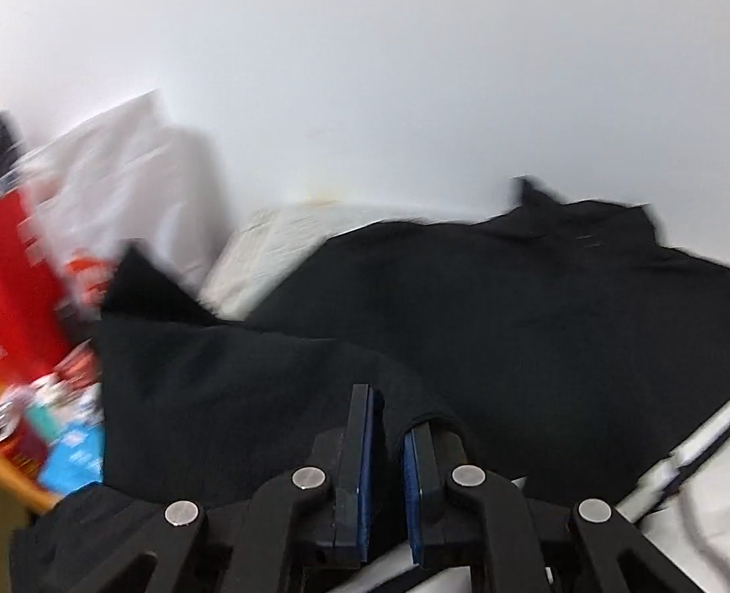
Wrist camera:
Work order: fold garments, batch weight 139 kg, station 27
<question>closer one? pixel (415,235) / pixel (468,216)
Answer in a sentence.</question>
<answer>Pixel (415,235) is the nearer one.</answer>
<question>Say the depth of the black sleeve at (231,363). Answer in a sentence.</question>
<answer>That's 7.8 inches.</answer>
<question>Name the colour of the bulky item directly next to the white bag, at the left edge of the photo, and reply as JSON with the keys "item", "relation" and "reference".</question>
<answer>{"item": "red item", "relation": "next to", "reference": "white bag"}</answer>
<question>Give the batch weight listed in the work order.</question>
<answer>The batch weight listed is 139 kg.</answer>
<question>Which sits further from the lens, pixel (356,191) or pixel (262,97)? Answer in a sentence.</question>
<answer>My answer is pixel (356,191).</answer>
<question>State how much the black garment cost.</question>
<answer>Can't tell from the photo.</answer>
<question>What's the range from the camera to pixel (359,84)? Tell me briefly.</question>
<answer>15.7 inches, roughly.</answer>
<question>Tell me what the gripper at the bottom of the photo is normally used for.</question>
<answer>It is used for grasping and moving objects.</answer>
